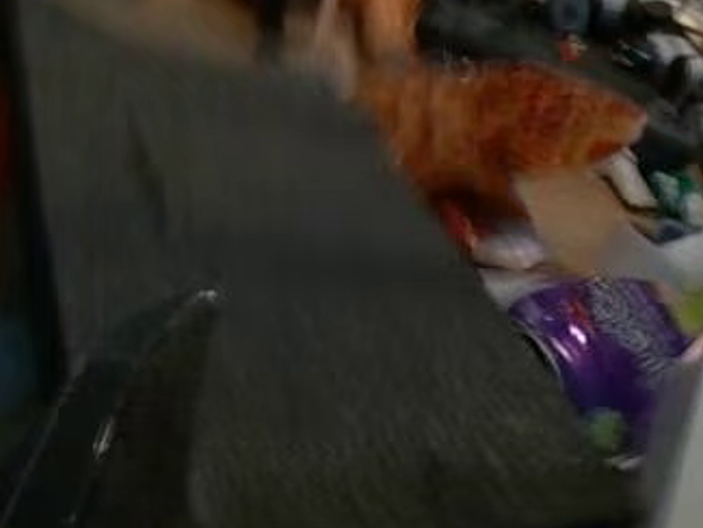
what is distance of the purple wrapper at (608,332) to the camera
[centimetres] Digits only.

27.0

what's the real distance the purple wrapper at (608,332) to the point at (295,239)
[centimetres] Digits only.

10.2

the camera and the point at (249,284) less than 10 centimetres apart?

Nope.

